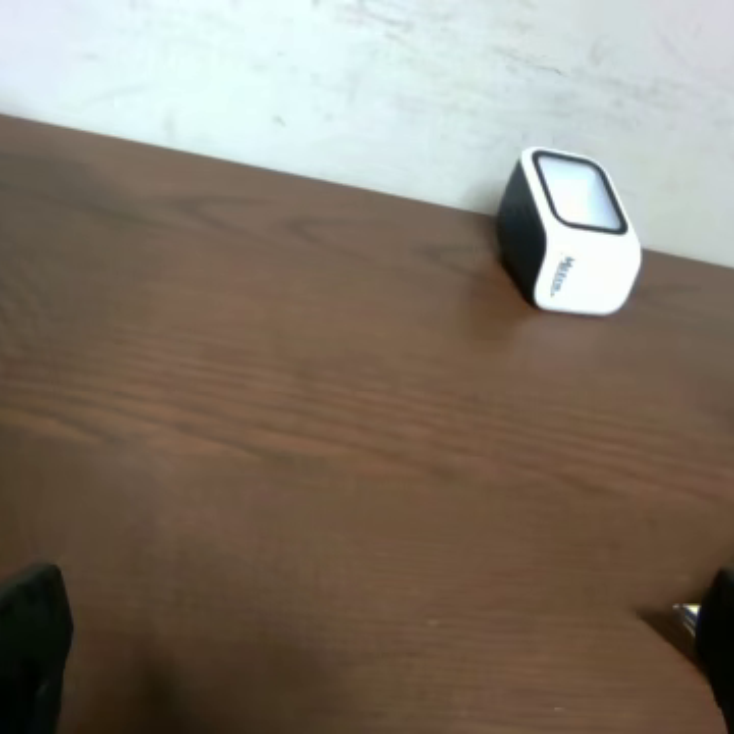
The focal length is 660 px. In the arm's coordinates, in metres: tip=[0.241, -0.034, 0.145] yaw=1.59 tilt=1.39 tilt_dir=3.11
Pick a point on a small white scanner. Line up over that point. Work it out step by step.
Small white scanner: pixel (567, 241)
Where the gripper would land: below the image
Gap right in the image ≈ 0.166 m
Gap up in the image ≈ 0.387 m
Image right, in the arm's axes = (cos(yaw), sin(yaw)) = (cos(1.59), sin(1.59)) = (-0.019, 1.000)
Image up, in the arm's axes = (-sin(yaw), cos(yaw)) = (-1.000, -0.019)
Move = gap right × image right + gap up × image up = 0.166 × (-0.019, 1.000) + 0.387 × (-1.000, -0.019) = (-0.390, 0.159) m
Goal = tip + move = (0.241, -0.034) + (-0.390, 0.159) = (-0.149, 0.125) m
Distance to move = √((-0.390)² + 0.159²) = 0.421 m
Lined up to begin with (within 0.02 m)? 0.421 ≥ 0.02, so no
